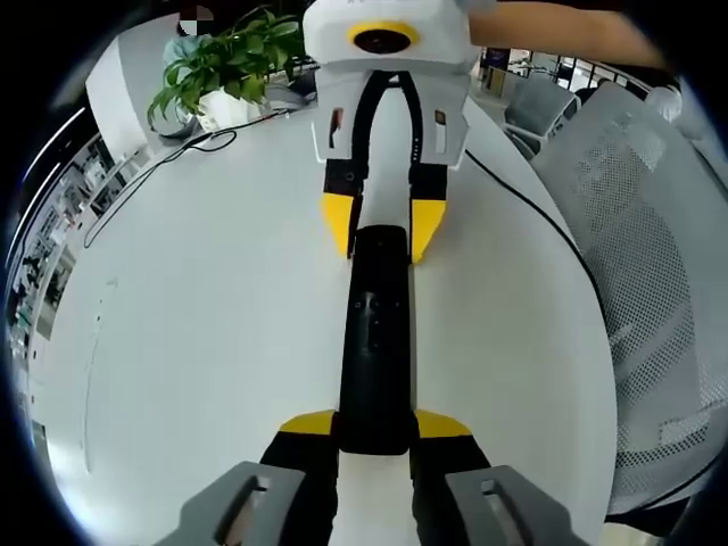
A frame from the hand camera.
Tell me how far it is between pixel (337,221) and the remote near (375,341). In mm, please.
82
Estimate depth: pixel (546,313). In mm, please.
153
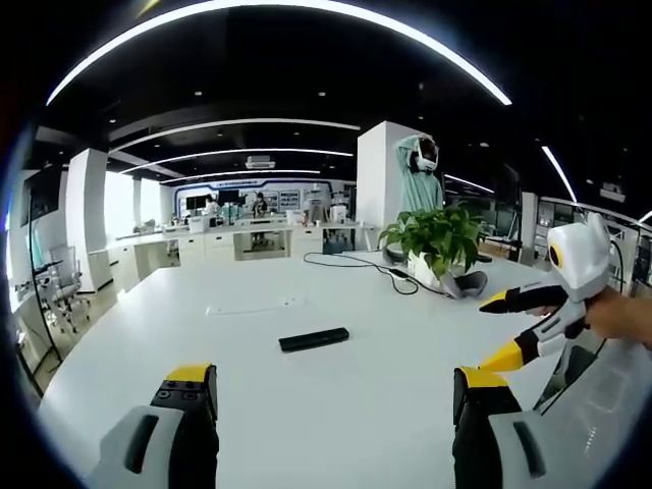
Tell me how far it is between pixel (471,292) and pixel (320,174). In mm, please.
5346
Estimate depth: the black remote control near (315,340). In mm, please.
428
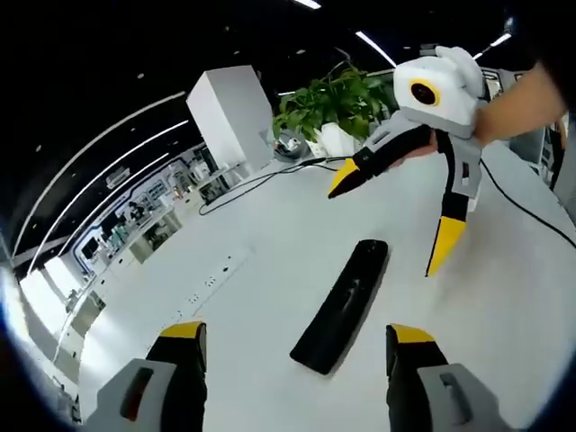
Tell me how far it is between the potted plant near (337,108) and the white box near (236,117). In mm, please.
2807
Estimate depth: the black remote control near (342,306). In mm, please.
159
